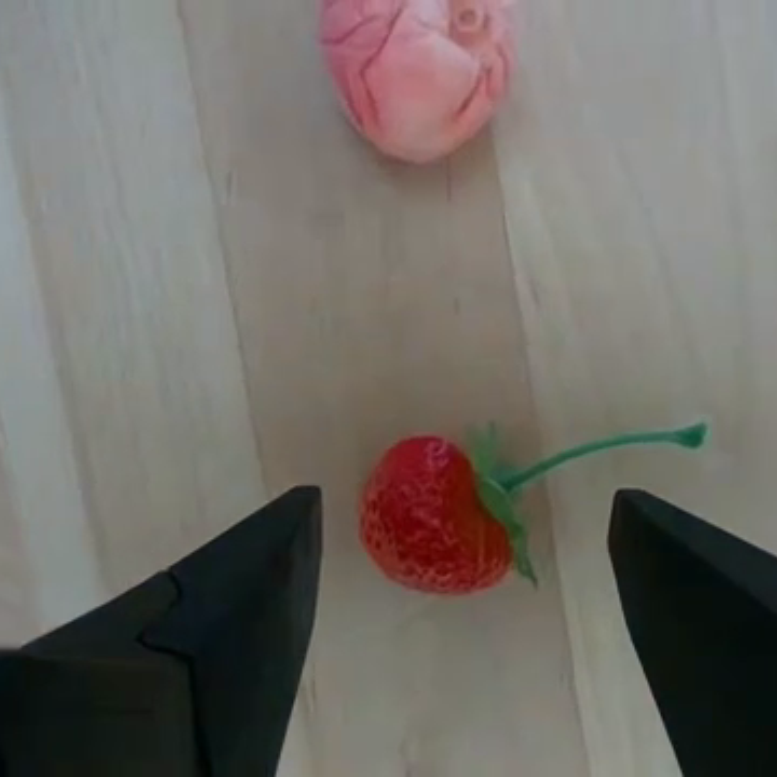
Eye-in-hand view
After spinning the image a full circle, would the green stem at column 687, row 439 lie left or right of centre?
right

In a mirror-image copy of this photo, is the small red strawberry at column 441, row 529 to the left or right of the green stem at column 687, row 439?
right

